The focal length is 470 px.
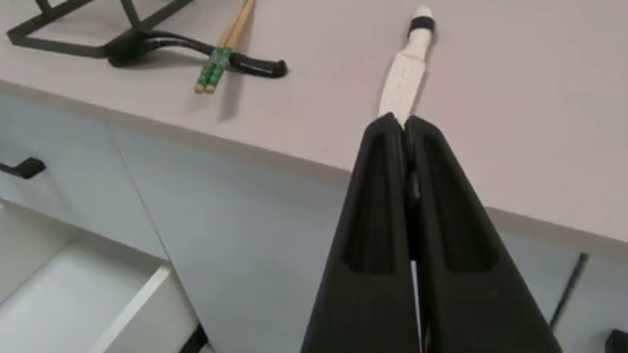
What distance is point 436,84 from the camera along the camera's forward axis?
378 mm

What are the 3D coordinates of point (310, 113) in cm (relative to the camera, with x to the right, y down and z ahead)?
(-0.2, -4.9, 36.3)

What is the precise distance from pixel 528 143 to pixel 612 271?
10.6 cm

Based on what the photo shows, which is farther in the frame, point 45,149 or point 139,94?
point 45,149

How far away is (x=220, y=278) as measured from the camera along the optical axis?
0.550 meters

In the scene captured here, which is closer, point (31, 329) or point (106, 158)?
point (106, 158)

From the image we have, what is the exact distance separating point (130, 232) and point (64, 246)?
1.109 feet

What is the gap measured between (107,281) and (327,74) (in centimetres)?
56.1

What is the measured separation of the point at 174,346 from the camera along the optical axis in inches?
26.02

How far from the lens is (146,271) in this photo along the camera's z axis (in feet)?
2.575

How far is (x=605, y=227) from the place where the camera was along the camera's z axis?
10.30 inches

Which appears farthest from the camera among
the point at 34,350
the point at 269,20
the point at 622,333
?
the point at 34,350

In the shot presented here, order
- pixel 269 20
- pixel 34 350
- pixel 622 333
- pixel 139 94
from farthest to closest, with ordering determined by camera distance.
pixel 34 350
pixel 269 20
pixel 139 94
pixel 622 333

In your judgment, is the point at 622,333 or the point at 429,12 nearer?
the point at 622,333

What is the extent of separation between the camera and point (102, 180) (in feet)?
1.686

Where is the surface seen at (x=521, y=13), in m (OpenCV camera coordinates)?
(0.224, -0.175, 0.467)

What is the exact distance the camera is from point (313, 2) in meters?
0.518

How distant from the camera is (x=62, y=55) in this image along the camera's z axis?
0.463 metres

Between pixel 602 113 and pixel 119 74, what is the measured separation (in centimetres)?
40.9

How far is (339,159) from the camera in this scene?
12.67 inches

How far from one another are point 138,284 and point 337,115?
0.548 meters

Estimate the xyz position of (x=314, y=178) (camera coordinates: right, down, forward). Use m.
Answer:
(0.002, 0.001, 0.335)

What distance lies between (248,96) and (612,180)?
0.916 feet
